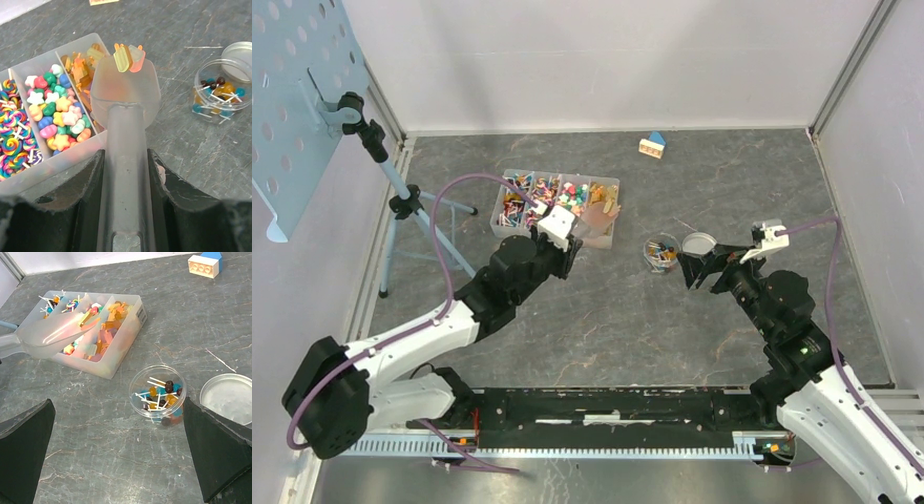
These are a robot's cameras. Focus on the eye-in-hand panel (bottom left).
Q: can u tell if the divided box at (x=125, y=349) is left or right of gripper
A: right
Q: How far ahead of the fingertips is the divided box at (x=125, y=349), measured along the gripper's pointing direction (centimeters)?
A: around 25 cm
